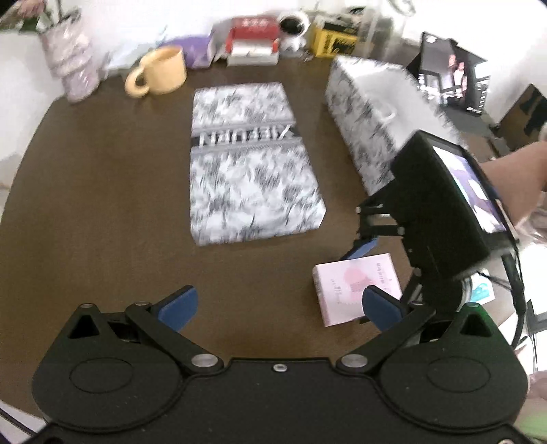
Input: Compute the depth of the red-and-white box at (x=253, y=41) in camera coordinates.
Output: Around 17.8 inches.
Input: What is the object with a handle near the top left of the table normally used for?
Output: Drinking hot beverages
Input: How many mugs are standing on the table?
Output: One
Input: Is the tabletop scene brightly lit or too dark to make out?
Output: It is brightly lit and easy to make out.
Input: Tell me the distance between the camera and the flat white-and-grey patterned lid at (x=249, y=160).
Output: Around 12.4 inches.
